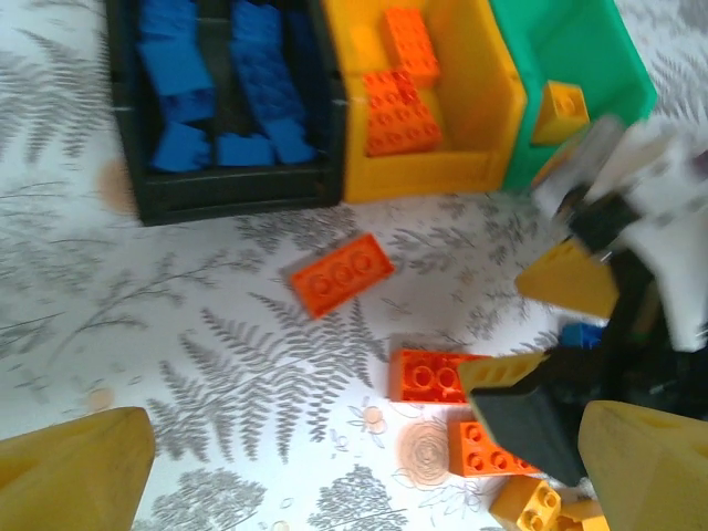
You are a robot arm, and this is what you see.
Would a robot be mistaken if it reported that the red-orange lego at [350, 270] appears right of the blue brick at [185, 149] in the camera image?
no
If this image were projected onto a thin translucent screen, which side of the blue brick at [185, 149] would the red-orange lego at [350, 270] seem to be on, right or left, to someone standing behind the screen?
left
